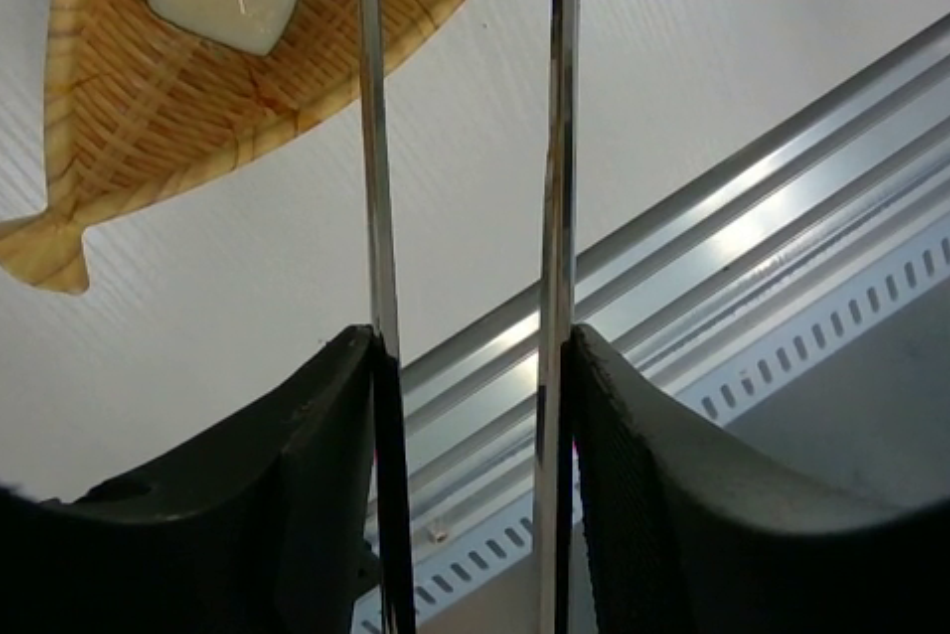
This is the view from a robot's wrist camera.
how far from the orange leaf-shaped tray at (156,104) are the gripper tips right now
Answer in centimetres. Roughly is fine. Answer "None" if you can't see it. Approximately 15 centimeters
